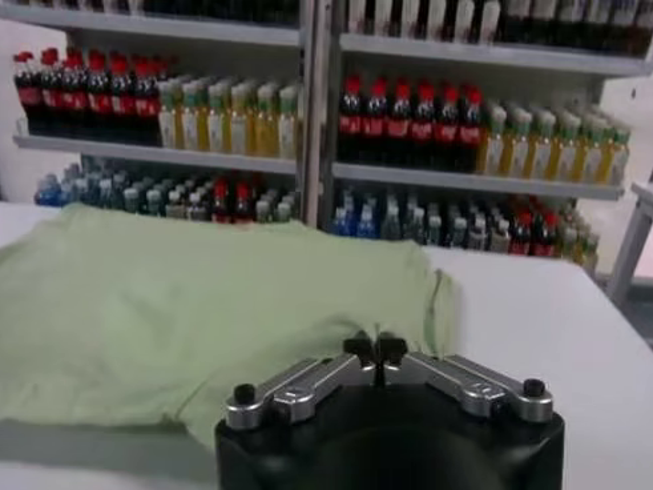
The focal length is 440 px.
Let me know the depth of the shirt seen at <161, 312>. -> Estimated at 0.48m.
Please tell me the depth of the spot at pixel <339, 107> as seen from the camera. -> Somewhere near 1.29m.
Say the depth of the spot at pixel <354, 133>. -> The spot at pixel <354, 133> sits about 1.31m away.
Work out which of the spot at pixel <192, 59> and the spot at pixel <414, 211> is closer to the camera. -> That would be the spot at pixel <414, 211>.
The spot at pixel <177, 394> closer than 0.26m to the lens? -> no
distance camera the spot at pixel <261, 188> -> Roughly 1.54m from the viewpoint.
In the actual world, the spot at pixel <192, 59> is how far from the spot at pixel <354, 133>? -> The distance is about 0.69m.
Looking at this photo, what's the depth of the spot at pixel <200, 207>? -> Close to 1.45m.
